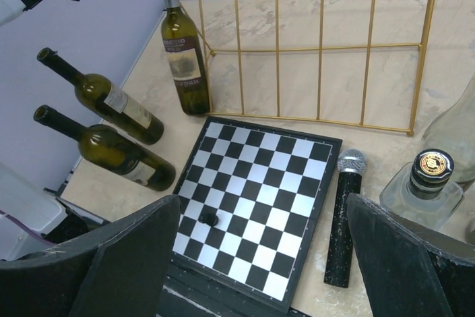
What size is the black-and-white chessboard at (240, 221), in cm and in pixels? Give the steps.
Physical size ~ 31.2 cm
Endpoints: (221, 282), (270, 127)
Apparent size = sqrt((270 - 221)**2 + (282 - 127)**2) = 163 px
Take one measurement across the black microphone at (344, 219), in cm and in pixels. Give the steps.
Physical size ~ 22.2 cm
Endpoints: (337, 286), (353, 149)
Apparent size = sqrt((353 - 337)**2 + (286 - 149)**2) = 138 px
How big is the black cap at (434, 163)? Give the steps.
Physical size ~ 3.2 cm
Endpoints: (423, 186), (441, 150)
Apparent size = sqrt((441 - 423)**2 + (186 - 150)**2) = 40 px
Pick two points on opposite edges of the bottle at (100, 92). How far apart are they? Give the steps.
Physical size ~ 7.0 cm
Endpoints: (90, 109), (109, 80)
Apparent size = sqrt((109 - 90)**2 + (109 - 80)**2) = 35 px
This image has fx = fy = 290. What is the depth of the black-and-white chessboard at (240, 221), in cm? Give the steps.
Depth = focal length * physical size / apparent size = 290 * 31.2 / 163 = 55.5 cm
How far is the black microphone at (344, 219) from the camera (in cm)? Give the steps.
Depth = focal length * physical size / apparent size = 290 * 22.2 / 138 = 46.7 cm
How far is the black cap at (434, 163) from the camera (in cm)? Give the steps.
Depth = focal length * physical size / apparent size = 290 * 3.2 / 40 = 23.2 cm
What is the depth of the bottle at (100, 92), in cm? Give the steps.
Depth = focal length * physical size / apparent size = 290 * 7.0 / 35 = 58.0 cm
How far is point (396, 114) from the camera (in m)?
0.548
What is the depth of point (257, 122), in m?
0.650
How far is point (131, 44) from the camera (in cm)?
93.1
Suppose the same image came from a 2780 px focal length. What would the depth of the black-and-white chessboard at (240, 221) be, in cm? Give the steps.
Depth = focal length * physical size / apparent size = 2780 * 31.2 / 163 = 532.1 cm
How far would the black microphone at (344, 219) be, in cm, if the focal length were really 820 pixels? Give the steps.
Depth = focal length * physical size / apparent size = 820 * 22.2 / 138 = 131.9 cm
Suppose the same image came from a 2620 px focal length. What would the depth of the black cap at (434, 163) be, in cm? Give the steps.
Depth = focal length * physical size / apparent size = 2620 * 3.2 / 40 = 209.6 cm
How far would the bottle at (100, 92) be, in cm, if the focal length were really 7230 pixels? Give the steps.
Depth = focal length * physical size / apparent size = 7230 * 7.0 / 35 = 1446.0 cm
